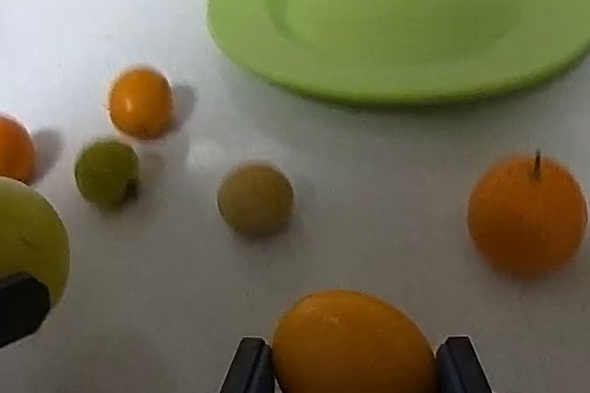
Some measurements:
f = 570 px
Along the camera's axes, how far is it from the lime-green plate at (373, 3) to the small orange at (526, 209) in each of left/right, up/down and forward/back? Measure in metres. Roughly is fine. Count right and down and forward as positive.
(+0.04, +0.11, -0.14)
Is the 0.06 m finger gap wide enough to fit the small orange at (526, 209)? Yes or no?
yes
